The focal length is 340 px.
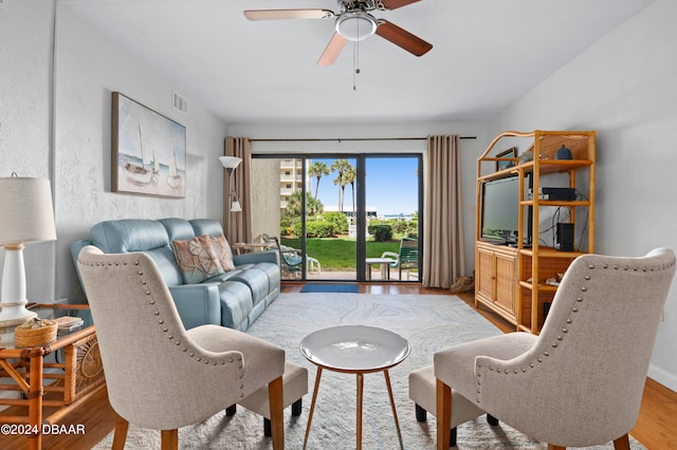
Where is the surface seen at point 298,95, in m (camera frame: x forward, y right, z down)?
(3.97, -0.46, -1.50)

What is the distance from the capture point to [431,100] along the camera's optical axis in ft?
13.6

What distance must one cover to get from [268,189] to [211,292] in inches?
130

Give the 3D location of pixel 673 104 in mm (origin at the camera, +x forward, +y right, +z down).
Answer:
(2107, 2057, -744)

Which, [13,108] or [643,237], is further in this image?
[643,237]

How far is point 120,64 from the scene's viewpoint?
2.83 m

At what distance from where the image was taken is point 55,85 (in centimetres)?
218

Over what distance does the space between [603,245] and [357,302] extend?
2.45 meters

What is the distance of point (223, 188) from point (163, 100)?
1.85m

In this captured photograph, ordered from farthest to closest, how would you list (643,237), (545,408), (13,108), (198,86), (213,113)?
1. (213,113)
2. (198,86)
3. (643,237)
4. (13,108)
5. (545,408)

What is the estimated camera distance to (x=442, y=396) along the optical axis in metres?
1.46

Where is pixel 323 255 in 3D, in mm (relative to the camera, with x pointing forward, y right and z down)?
(5434, -243, 478)

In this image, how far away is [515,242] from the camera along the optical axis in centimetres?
333

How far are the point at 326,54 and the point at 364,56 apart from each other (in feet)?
2.53

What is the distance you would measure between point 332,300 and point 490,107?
3.17 metres

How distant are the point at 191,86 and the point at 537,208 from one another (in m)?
3.58

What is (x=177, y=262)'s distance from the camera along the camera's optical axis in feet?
9.96

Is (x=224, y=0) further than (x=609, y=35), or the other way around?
(x=609, y=35)

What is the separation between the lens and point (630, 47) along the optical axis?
7.97 feet

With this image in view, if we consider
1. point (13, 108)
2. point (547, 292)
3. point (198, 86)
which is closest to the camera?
point (13, 108)

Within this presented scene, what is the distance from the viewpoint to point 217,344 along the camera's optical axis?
1524mm

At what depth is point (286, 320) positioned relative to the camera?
11.2 feet

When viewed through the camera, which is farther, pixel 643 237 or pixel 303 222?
pixel 303 222
